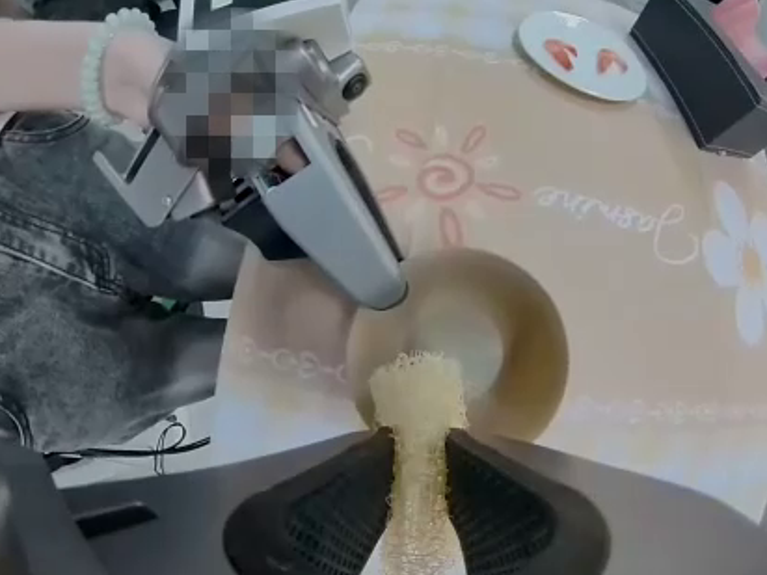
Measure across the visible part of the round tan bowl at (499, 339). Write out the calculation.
Physical span ≈ 12.4 cm
Edges: (350, 329), (568, 352)
Span in the image = √((568 − 350)² + (352 − 329)²) = 219 px
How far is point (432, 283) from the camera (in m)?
0.169
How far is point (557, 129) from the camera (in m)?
0.223
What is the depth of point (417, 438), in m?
0.105
